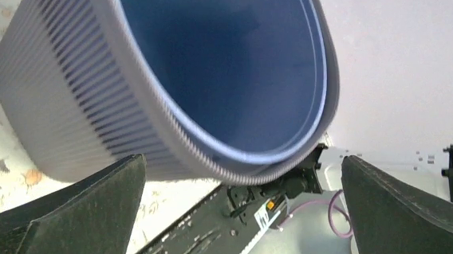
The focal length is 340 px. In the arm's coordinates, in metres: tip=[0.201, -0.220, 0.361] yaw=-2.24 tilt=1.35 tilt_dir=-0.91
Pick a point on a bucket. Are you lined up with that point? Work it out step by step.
Bucket: pixel (163, 55)
Going straight down, the gripper lands at: (9, 211)
Offset right in the picture ≈ 0.118 m
Offset up in the picture ≈ 0.214 m
Picture right, in the arm's axes = (cos(yaw), sin(yaw)) = (cos(-2.24), sin(-2.24)) = (-0.620, -0.784)
Picture up, in the arm's axes = (-sin(yaw), cos(yaw)) = (0.784, -0.620)
Move = offset right × picture right + offset up × picture up = 0.118 × (-0.620, -0.784) + 0.214 × (0.784, -0.620) = (0.095, -0.225) m
Target = tip + move = (0.201, -0.220) + (0.095, -0.225) = (0.296, -0.445) m
Distance to move = √(0.095² + (-0.225)²) = 0.244 m
Lined up (within 0.02 m)? 0.244 ≥ 0.02, so no
